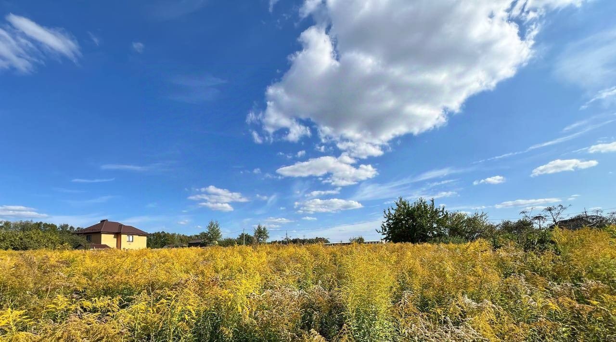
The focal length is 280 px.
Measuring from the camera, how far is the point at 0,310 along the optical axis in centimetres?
310

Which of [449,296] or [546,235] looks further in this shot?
[546,235]

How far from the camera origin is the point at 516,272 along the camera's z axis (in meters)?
5.76

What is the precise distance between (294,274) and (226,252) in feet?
10.7

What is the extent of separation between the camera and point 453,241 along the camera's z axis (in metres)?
19.2

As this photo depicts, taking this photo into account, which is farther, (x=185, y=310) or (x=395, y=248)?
(x=395, y=248)

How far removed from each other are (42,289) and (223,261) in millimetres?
3593

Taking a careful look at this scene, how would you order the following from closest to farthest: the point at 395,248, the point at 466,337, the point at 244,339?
the point at 466,337 → the point at 244,339 → the point at 395,248

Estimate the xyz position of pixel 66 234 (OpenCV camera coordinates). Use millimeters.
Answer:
(-36083, 9514, 41812)

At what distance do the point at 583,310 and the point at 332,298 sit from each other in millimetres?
2979

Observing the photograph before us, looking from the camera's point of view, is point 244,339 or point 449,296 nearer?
point 244,339

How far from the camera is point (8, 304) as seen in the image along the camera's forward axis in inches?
161

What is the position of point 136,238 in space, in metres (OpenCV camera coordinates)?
(-30.90, 12.18, 50.47)

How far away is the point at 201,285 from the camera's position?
461cm

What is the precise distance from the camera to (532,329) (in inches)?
123

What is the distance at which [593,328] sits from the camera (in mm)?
2900

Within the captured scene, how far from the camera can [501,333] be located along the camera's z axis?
9.63 ft

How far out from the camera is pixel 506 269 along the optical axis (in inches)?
247

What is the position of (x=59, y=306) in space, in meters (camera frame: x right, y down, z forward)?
(-3.03, 1.65, 3.41)

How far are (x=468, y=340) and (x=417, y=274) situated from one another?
2806 mm

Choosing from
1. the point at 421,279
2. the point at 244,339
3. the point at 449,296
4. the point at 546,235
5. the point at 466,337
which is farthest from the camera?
the point at 546,235

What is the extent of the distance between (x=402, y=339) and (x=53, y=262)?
7.49m

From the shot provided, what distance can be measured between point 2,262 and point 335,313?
23.4 ft
